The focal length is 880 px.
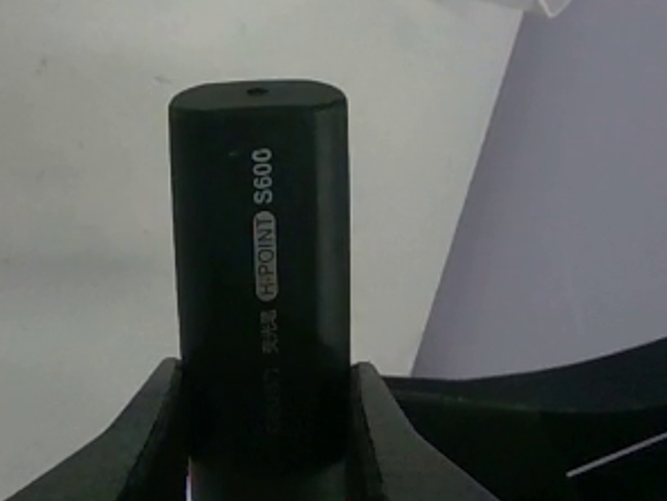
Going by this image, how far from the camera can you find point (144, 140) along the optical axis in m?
0.342

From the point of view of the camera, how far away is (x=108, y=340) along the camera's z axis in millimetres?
360

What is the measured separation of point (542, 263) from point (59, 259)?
48.5cm

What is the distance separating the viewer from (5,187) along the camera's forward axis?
11.33 inches

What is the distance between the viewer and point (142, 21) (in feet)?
1.051

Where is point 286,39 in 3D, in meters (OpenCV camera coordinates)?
(-0.022, -0.097, 0.405)

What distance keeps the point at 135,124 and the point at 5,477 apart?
14.5 centimetres

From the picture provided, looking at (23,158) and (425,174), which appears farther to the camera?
(425,174)

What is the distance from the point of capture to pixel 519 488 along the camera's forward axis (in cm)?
21.5

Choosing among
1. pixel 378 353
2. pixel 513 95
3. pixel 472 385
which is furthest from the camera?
pixel 513 95

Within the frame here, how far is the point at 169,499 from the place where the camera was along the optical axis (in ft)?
0.387

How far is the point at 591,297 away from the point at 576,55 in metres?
0.194

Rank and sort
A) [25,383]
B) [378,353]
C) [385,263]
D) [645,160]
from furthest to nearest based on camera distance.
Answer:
[645,160]
[378,353]
[385,263]
[25,383]

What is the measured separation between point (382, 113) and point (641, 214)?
0.902 feet

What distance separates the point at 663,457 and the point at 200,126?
0.175m

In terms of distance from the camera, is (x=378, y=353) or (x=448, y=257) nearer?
(x=378, y=353)

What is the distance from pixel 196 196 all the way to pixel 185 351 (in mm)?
27

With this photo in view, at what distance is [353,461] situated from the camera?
12.4 centimetres

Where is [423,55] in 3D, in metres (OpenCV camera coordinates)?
(0.055, -0.119, 0.542)

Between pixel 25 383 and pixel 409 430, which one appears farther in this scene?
pixel 25 383

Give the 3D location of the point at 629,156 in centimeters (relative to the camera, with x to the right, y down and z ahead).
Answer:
(23.1, -7.3, 69.1)

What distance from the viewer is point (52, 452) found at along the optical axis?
0.351 meters

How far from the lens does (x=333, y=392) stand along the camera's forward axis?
13.5 centimetres
